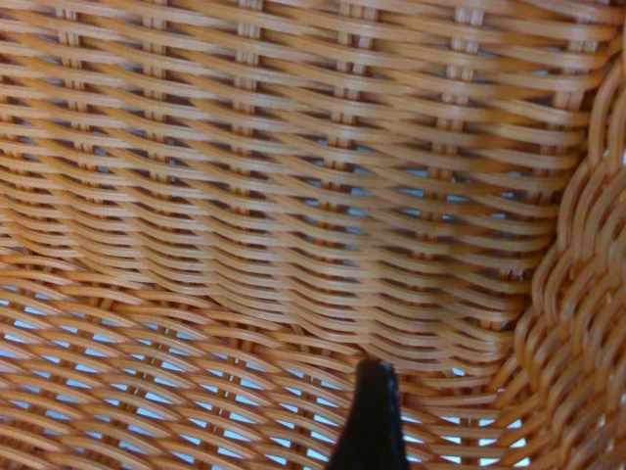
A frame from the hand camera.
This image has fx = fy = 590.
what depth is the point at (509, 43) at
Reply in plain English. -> The point at (509, 43) appears at a camera distance of 5.4 in.
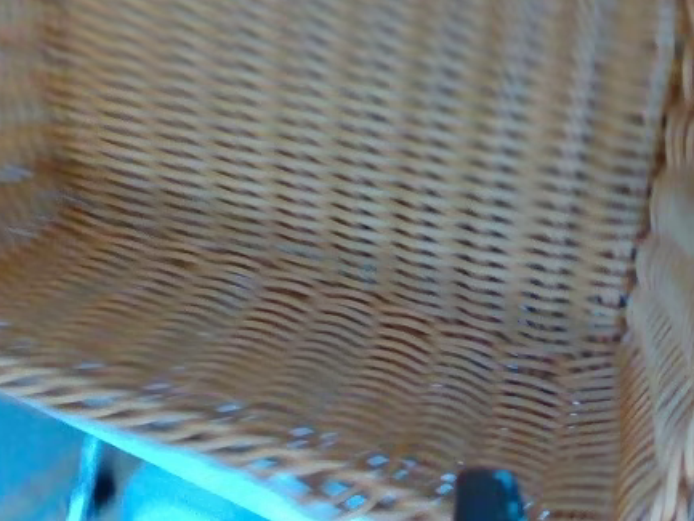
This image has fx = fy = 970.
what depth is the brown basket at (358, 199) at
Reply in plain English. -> The brown basket at (358, 199) appears at a camera distance of 16.0 in.
